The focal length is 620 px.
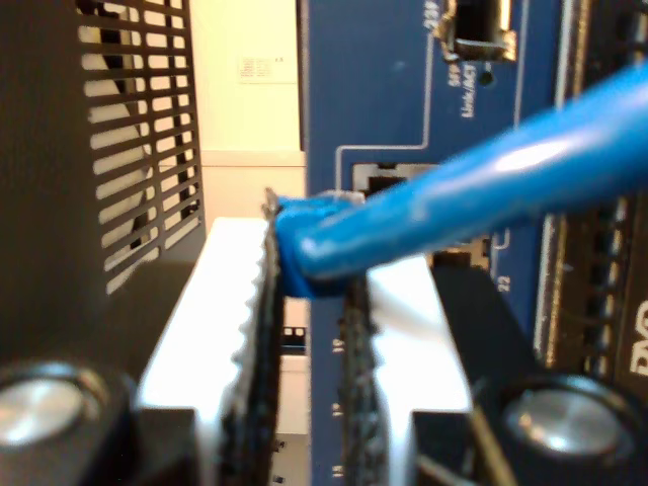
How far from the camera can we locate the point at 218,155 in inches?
85.88

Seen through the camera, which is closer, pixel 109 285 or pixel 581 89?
pixel 581 89

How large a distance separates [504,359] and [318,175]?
0.197 feet

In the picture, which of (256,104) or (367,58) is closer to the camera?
(367,58)

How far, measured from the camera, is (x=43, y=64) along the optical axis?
0.309m

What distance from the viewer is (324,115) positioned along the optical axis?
0.118 meters

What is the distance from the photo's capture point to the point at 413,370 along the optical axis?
71mm

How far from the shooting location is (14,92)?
29.0 centimetres

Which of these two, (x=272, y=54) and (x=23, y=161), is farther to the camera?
(x=272, y=54)

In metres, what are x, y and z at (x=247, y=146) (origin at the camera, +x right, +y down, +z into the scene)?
(-0.296, -0.333, 2.177)

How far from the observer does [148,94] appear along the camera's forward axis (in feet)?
1.412

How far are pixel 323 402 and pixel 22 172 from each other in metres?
0.228

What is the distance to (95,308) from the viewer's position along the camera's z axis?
36.9cm

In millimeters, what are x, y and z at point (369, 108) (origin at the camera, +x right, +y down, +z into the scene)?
(7, -25, 117)

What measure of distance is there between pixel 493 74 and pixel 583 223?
0.031m

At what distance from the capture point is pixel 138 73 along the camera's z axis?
41.3 centimetres

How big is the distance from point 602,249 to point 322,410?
6.8 cm
